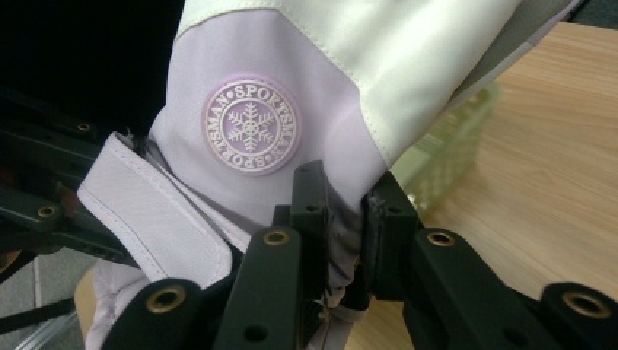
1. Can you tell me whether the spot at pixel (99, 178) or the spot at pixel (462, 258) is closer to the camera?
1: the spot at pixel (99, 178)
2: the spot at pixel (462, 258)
2: the spot at pixel (462, 258)
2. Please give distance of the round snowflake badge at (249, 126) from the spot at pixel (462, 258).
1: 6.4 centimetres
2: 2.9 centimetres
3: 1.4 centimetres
1: 6.4 centimetres
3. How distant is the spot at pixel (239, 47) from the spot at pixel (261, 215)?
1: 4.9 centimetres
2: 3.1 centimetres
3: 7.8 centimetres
1: 4.9 centimetres
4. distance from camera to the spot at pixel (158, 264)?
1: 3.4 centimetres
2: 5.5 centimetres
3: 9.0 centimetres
3: 9.0 centimetres
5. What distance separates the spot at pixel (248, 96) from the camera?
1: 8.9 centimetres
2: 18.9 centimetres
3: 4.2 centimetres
1: 8.9 centimetres
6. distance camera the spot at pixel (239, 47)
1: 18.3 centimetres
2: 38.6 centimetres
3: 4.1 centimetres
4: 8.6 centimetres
4: 8.6 centimetres
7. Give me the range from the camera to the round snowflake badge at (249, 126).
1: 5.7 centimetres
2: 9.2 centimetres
2: 9.2 centimetres
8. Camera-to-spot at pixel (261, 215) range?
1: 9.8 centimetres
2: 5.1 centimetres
1: 9.8 centimetres
